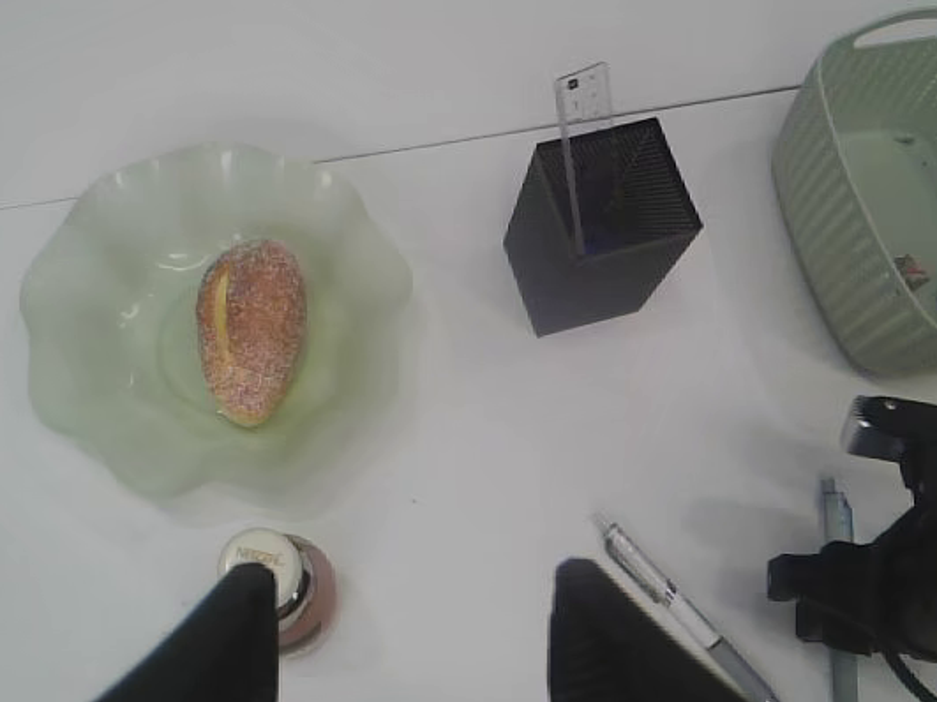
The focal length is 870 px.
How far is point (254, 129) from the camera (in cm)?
59.8
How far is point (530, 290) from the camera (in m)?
0.543
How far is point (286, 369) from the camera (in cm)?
49.3
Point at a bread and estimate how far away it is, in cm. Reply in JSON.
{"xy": [251, 295], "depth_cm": 48.4}
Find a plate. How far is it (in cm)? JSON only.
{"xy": [110, 290], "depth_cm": 53.0}
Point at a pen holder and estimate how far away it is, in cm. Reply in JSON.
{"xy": [639, 219], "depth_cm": 52.7}
